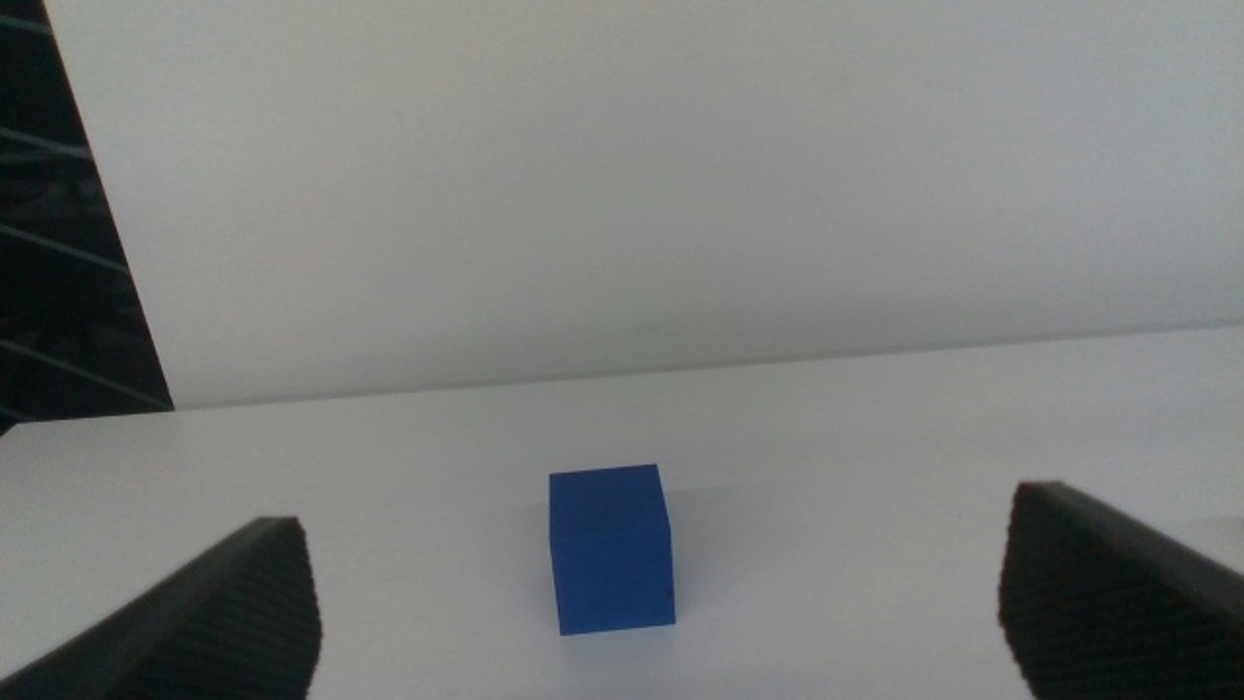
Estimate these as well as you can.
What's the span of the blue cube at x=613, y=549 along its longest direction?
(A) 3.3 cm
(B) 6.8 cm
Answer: B
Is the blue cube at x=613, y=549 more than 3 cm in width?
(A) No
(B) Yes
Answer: B
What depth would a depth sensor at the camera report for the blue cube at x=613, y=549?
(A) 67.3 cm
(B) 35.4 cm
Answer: B
